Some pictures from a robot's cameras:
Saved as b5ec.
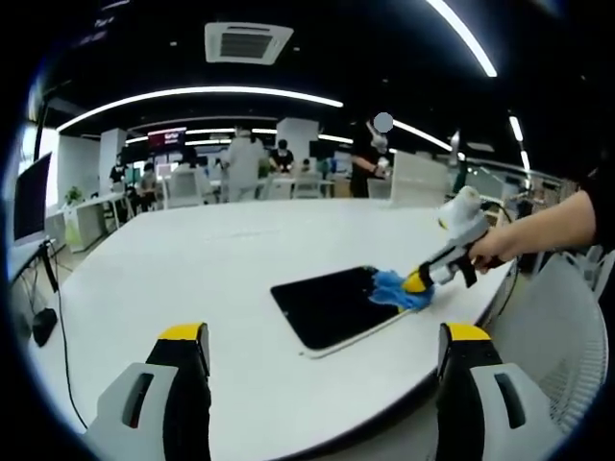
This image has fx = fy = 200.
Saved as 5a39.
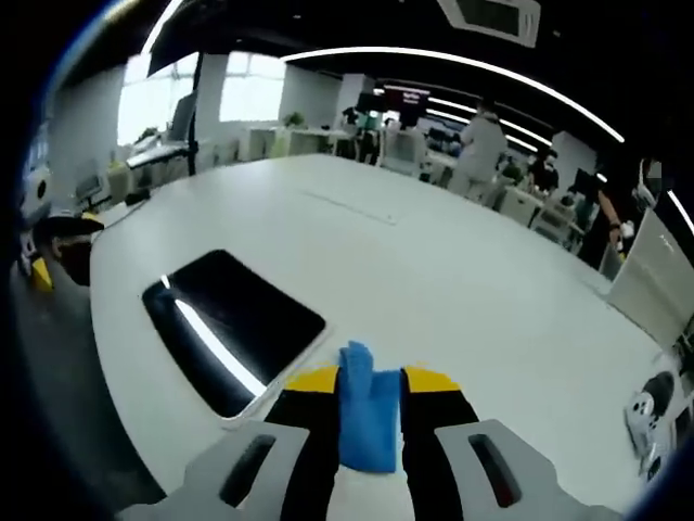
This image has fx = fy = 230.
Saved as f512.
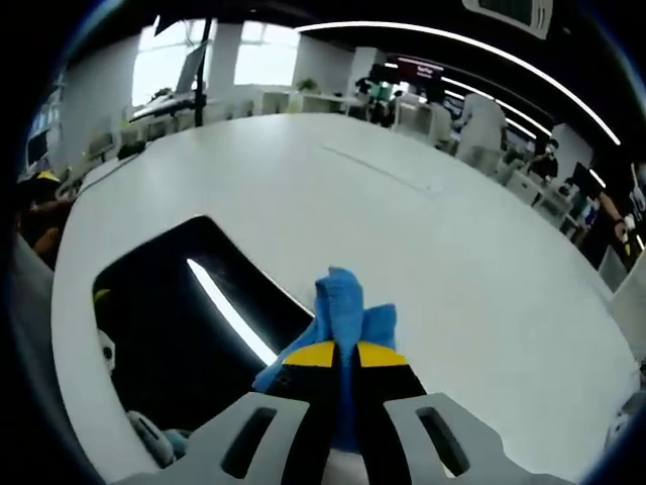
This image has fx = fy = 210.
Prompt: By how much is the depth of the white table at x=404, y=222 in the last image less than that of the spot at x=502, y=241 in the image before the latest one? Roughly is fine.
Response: 33 centimeters

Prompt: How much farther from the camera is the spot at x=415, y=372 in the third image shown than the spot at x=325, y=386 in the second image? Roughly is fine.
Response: 4 centimeters

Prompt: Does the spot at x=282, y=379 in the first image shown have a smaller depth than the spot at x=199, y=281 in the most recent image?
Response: nope

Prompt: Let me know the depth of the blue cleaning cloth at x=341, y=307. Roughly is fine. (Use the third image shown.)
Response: 12 centimeters

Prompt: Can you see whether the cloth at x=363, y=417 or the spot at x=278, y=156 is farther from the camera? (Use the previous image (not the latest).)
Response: the spot at x=278, y=156

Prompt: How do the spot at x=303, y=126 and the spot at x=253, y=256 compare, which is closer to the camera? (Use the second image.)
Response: the spot at x=253, y=256

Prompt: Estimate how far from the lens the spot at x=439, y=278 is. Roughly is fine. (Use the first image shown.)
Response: 27 centimeters

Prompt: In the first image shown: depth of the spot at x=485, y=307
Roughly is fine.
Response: 27 centimeters

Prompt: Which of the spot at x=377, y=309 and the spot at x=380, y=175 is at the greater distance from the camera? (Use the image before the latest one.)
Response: the spot at x=380, y=175

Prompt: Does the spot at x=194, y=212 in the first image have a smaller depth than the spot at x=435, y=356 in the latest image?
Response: nope

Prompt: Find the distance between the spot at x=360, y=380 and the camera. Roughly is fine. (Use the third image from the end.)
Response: 17 centimeters

